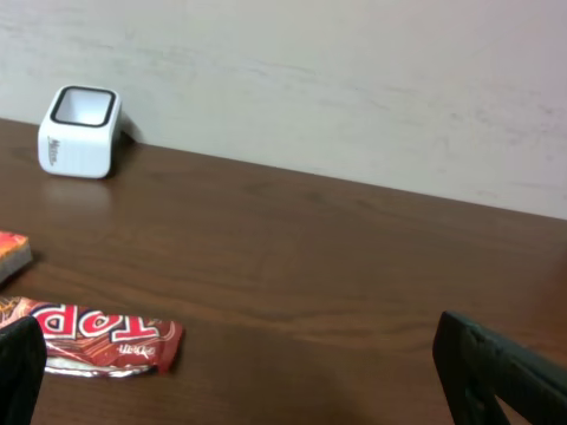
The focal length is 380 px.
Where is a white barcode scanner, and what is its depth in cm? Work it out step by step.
Location: (79, 129)
Opposite edges: (40, 126), (117, 136)
Apparent span = √((117 - 40)² + (136 - 126)²) = 78 px
Real span ≈ 9.0 cm
Distance = focal length · real span / apparent span = 380 · 9.0 / 78 = 43.8 cm
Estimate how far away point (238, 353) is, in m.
0.293
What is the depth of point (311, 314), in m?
0.341
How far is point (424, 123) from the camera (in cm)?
55.9
